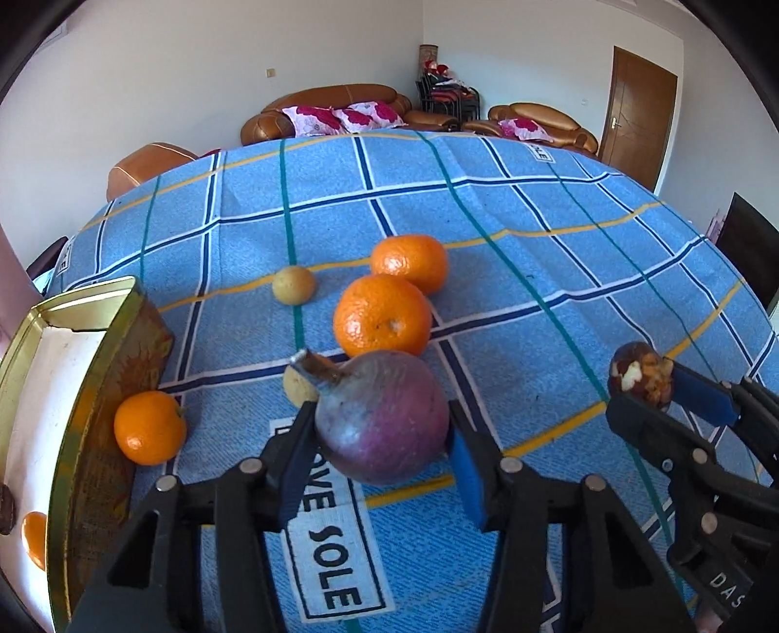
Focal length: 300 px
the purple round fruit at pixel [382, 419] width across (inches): 1.8
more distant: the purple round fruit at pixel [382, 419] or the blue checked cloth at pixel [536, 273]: blue checked cloth
